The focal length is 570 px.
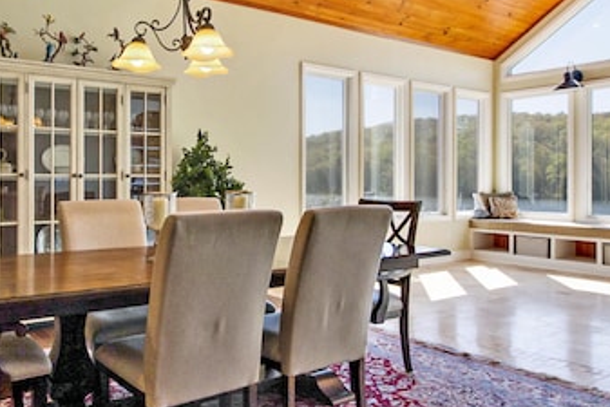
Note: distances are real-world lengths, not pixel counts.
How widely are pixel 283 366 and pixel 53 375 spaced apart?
0.93m

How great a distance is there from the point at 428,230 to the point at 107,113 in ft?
15.1

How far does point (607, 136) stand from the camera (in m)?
7.32

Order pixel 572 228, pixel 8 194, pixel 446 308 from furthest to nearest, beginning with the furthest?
1. pixel 572 228
2. pixel 446 308
3. pixel 8 194

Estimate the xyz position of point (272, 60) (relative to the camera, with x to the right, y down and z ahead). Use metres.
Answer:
(-0.35, -1.44, 5.68)

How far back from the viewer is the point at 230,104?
17.6ft

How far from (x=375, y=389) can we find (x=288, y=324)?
1.02m

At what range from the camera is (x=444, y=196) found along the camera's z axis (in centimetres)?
772

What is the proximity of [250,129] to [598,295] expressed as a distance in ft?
11.9

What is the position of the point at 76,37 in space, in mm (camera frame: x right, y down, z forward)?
(-1821, -1328, 4301)

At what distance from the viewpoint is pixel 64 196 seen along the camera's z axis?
402 cm

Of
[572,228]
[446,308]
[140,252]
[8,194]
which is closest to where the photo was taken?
[140,252]

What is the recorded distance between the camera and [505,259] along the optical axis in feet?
25.2

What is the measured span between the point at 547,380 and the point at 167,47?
3698 mm

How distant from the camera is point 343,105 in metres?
6.53

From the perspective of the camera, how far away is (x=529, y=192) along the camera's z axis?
806 cm

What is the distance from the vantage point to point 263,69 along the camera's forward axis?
5.60m

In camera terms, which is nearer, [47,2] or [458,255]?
[47,2]

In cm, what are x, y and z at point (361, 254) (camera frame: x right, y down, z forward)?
(22, 21, 243)

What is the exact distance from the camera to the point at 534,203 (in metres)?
8.00

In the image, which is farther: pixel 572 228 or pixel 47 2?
pixel 572 228

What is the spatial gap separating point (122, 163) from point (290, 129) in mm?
2092

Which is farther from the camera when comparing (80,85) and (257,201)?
(257,201)
